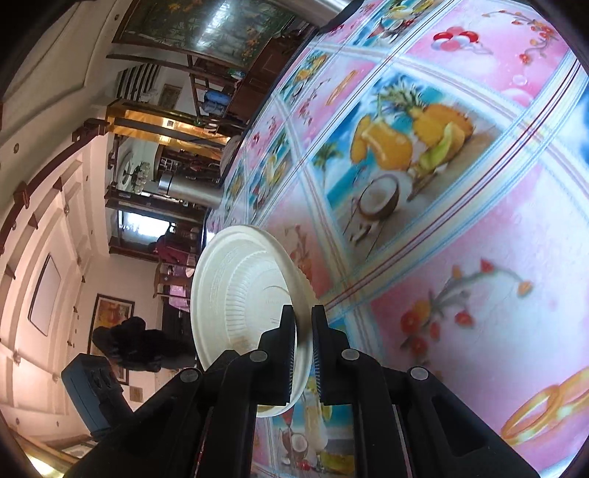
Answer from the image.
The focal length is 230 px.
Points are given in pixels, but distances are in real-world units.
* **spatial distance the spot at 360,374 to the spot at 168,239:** 343.0 cm.
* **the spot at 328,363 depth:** 7.7 cm.
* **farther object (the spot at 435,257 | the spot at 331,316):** The spot at 331,316.
